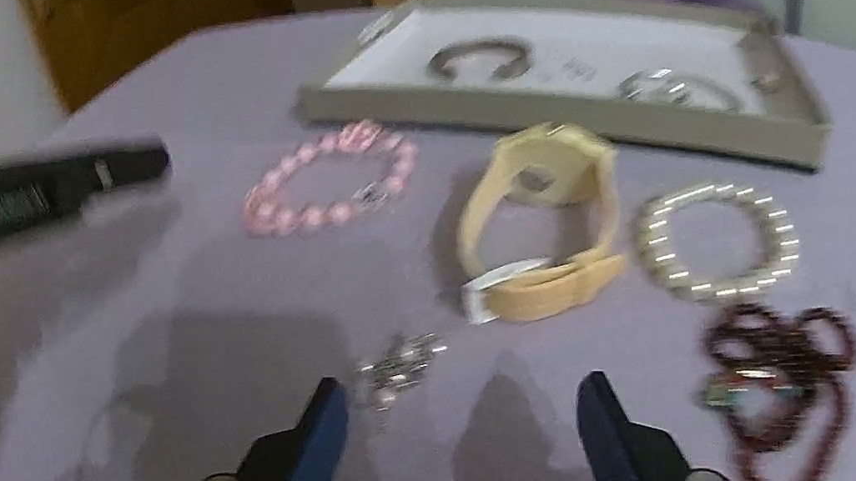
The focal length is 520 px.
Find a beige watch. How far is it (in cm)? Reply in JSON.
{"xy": [546, 163], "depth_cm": 19.9}
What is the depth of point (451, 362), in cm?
16.4
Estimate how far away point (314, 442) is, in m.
0.091
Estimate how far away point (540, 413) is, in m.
0.147
